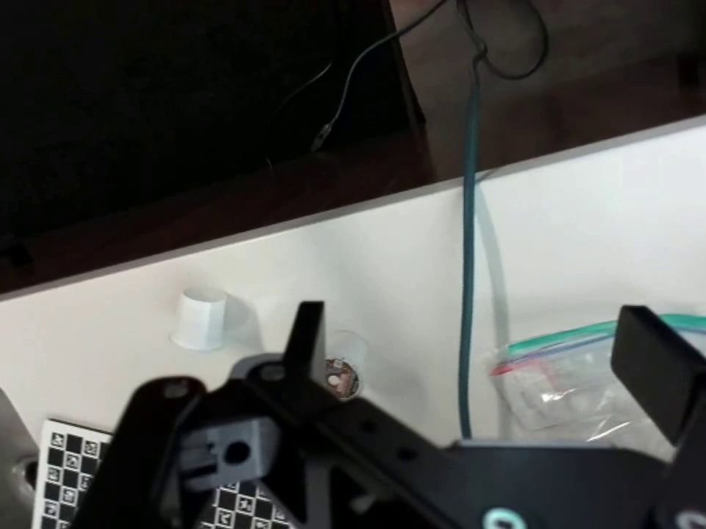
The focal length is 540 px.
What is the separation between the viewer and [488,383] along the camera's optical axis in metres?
0.463

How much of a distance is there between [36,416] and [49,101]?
1100 millimetres

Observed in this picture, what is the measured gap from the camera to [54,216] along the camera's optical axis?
61.86 inches

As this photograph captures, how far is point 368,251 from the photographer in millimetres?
442

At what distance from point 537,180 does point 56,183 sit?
58.81 inches

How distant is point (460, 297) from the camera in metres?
0.438

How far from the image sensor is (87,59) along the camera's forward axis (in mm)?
1369

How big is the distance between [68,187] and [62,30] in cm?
40.9

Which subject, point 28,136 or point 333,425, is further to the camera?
point 28,136

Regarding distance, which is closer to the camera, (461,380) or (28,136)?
(461,380)

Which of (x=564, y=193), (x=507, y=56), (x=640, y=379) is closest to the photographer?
(x=640, y=379)

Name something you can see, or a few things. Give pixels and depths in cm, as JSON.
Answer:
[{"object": "printed lid", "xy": [343, 372], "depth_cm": 43.5}, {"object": "small white pod", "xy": [200, 319], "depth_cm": 46.3}]

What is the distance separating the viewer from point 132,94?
4.521ft

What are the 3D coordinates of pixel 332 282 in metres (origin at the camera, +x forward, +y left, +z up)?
(0.461, 0.017, -0.015)

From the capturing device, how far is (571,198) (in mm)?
390

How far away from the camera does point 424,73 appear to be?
1.246 m

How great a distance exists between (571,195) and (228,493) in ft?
1.436

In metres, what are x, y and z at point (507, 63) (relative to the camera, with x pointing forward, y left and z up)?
(1.198, -0.345, 0.450)
